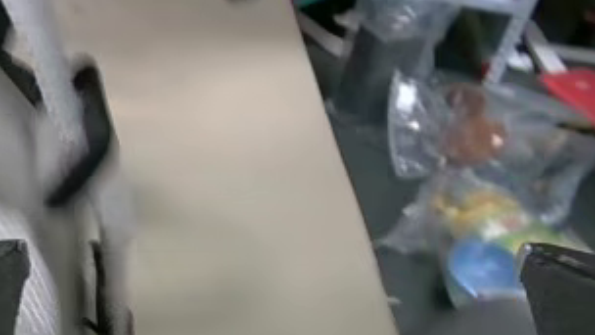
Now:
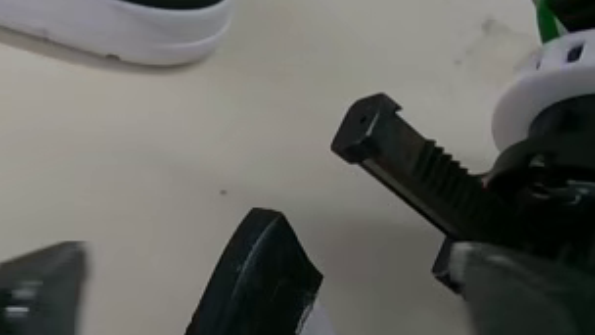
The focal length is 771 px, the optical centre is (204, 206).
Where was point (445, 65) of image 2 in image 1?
out of view
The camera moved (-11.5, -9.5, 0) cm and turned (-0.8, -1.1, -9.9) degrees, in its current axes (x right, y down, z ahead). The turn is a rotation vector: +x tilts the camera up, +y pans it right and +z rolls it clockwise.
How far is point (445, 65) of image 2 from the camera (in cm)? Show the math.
In image 1: out of view, so can't triangulate
Depth by eye ≈ 35.1 cm
